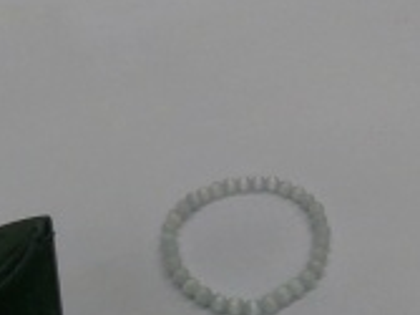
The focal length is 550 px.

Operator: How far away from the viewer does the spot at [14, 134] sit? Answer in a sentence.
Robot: Along the camera's viewing axis, the spot at [14, 134] is 251 millimeters out.
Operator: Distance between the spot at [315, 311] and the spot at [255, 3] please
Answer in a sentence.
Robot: Between the spot at [315, 311] and the spot at [255, 3], the distance is 228 millimeters.
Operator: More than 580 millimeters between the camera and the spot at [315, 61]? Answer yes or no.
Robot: no
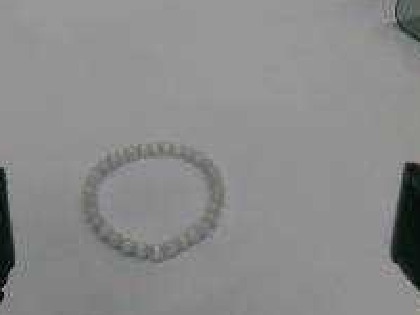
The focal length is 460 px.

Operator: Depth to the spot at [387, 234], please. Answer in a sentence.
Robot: Seen from the camera, the spot at [387, 234] lies at a depth of 203 millimeters.
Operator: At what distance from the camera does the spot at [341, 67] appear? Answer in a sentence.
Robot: The camera sees the spot at [341, 67] at a depth of 298 millimeters.
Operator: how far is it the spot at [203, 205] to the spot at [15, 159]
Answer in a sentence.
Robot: Measured point to point, the spot at [203, 205] and the spot at [15, 159] are 92 millimeters apart.
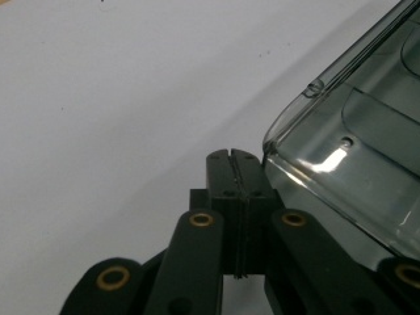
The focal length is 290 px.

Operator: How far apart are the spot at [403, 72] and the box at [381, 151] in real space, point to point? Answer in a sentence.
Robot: The vector from the spot at [403, 72] to the box at [381, 151] has a length of 72 millimeters.
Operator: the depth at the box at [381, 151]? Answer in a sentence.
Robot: The box at [381, 151] has a depth from the camera of 122 millimeters.
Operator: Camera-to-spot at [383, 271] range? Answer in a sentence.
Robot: The distance between the camera and the spot at [383, 271] comes out to 59 millimeters.
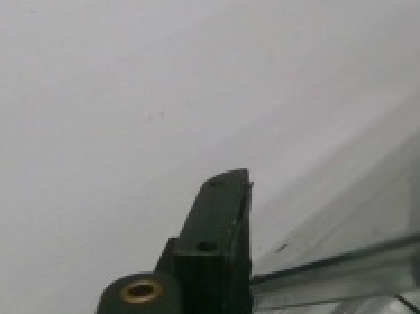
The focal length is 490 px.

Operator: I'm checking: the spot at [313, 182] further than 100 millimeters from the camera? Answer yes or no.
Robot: yes
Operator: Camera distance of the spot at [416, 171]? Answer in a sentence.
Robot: Relative to the camera, the spot at [416, 171] sits at a depth of 205 millimeters.
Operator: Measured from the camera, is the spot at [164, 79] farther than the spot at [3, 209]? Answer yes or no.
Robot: yes
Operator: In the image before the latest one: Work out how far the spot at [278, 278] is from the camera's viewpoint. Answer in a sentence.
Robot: The spot at [278, 278] appears at a camera distance of 71 millimeters.
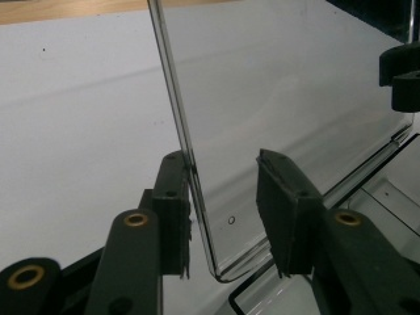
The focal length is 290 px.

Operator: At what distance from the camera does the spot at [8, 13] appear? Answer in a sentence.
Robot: In camera coordinates, the spot at [8, 13] has a depth of 300 millimeters.
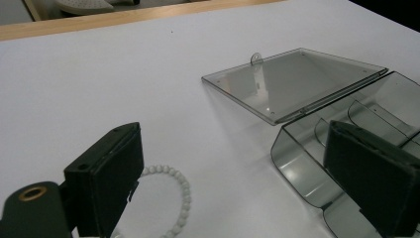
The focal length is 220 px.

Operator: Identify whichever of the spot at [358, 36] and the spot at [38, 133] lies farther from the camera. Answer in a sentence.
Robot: Given the spot at [358, 36] and the spot at [38, 133], the farther one from the lens is the spot at [358, 36].
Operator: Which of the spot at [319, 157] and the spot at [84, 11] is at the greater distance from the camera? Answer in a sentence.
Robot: Of the spot at [319, 157] and the spot at [84, 11], the more remote from the camera is the spot at [84, 11].
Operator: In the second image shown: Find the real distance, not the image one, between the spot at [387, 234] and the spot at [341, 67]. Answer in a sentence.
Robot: The actual distance between the spot at [387, 234] and the spot at [341, 67] is close to 130 millimeters.
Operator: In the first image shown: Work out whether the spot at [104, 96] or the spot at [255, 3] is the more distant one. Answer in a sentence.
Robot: Of the spot at [104, 96] and the spot at [255, 3], the camera is farther from the spot at [255, 3].
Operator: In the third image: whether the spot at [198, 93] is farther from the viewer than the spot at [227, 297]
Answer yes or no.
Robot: yes
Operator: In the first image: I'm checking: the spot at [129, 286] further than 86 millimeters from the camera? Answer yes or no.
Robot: yes
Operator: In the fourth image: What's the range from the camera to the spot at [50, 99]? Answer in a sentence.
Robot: The estimated depth of the spot at [50, 99] from the camera is 259 millimeters.
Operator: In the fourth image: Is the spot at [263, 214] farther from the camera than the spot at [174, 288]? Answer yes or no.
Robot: yes
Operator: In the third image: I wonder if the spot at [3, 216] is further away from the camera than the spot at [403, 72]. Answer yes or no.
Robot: no
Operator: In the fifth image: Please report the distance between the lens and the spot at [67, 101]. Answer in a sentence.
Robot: The spot at [67, 101] lies at roughly 206 millimeters from the camera.
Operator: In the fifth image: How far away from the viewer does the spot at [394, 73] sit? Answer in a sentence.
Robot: Relative to the camera, the spot at [394, 73] sits at a depth of 197 millimeters.
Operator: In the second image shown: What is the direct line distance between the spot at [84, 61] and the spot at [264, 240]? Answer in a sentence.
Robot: The actual distance between the spot at [84, 61] and the spot at [264, 240] is close to 159 millimeters.
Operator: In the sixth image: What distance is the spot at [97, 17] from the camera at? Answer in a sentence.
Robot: The z-distance from the camera to the spot at [97, 17] is 392 millimeters.
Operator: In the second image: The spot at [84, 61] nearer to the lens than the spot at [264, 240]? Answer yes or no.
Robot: no
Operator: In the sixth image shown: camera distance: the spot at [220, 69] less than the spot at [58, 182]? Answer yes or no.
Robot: no
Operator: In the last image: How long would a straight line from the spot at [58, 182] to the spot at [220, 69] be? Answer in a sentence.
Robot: The distance of the spot at [58, 182] from the spot at [220, 69] is about 212 millimeters.
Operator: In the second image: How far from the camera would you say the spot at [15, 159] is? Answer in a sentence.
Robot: The distance between the camera and the spot at [15, 159] comes out to 207 millimeters.
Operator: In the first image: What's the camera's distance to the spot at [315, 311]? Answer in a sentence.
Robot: The spot at [315, 311] is at a depth of 176 millimeters.
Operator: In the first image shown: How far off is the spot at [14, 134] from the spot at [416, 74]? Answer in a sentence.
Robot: distance from the spot at [416, 74] to the spot at [14, 134] is roughly 203 millimeters
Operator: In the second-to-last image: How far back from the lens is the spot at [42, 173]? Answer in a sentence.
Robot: The scene depth at the spot at [42, 173] is 163 millimeters.
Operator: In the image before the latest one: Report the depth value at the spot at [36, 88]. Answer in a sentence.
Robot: From the lens, the spot at [36, 88] is about 207 millimeters away.
